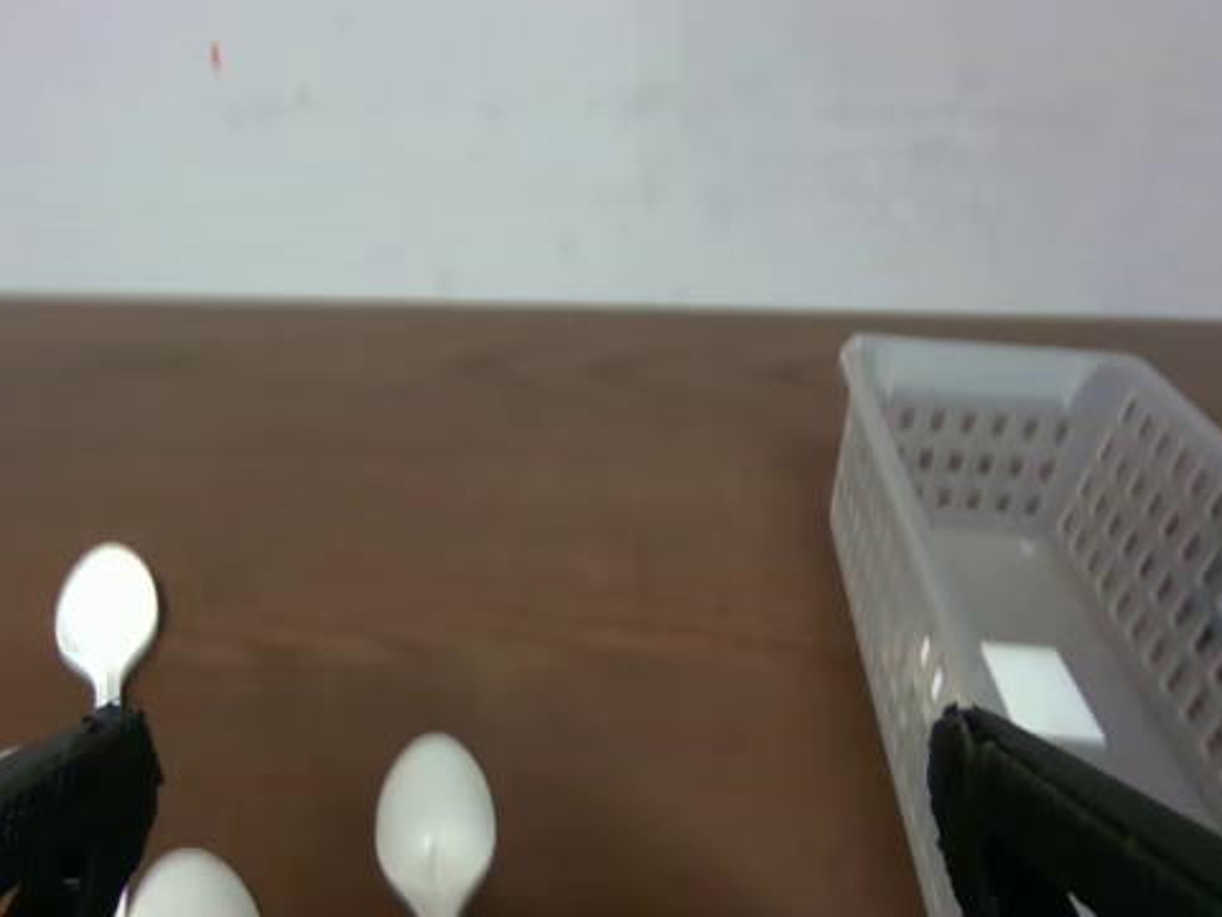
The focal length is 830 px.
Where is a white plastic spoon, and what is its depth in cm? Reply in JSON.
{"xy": [434, 818], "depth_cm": 26.5}
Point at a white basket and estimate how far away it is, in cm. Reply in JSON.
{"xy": [1062, 520], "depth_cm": 37.3}
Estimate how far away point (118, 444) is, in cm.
44.5
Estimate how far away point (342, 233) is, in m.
0.576
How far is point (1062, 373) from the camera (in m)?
0.347
